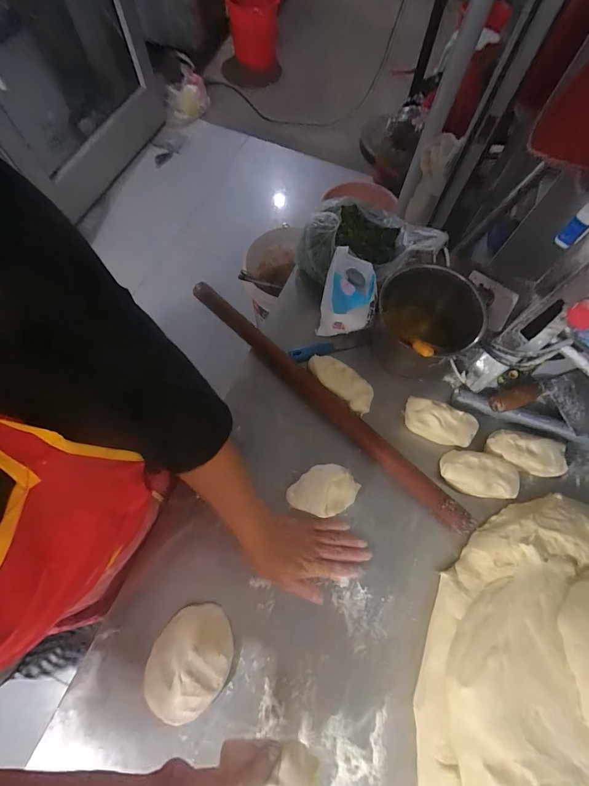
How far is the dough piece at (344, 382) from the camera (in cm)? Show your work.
Edge pixels: (312, 357), (370, 406)
Real size: about 12.3 cm
Size in the image = sqrt((370 - 312)^2 + (406 - 357)^2) = 76 px
Focal length: about 350 px
Depth = focal length * real size / size in the image = 350 * 12.3 / 76 = 56.6 cm
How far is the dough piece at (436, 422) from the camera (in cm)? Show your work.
Edge pixels: (404, 409), (474, 437)
Real size: about 11.8 cm
Size in the image = sqrt((474 - 404)^2 + (437 - 409)^2) = 75 px
Depth = focal length * real size / size in the image = 350 * 11.8 / 75 = 55.1 cm
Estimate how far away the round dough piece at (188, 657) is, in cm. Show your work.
Edge pixels: (223, 610), (154, 714)
Real size: about 15.6 cm
Size in the image = sqrt((223 - 154)^2 + (714 - 610)^2) = 125 px
Depth = focal length * real size / size in the image = 350 * 15.6 / 125 = 43.7 cm
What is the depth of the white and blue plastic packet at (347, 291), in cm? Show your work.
Edge pixels: (346, 246), (329, 337)
Real size: about 14.6 cm
Size in the image = sqrt((346 - 329)^2 + (337 - 246)^2) = 93 px
Depth = focal length * real size / size in the image = 350 * 14.6 / 93 = 54.9 cm
